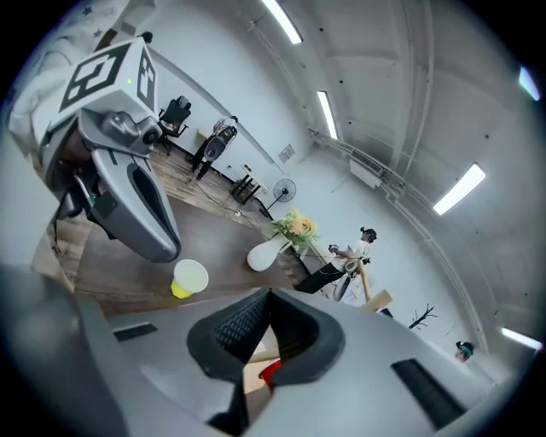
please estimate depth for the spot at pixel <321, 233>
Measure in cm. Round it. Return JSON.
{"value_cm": 321}
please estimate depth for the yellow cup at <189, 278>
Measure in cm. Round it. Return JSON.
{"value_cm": 22}
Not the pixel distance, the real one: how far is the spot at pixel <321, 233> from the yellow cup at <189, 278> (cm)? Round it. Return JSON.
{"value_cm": 332}
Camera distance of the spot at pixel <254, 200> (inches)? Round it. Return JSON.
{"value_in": 170}
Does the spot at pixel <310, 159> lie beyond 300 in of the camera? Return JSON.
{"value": false}
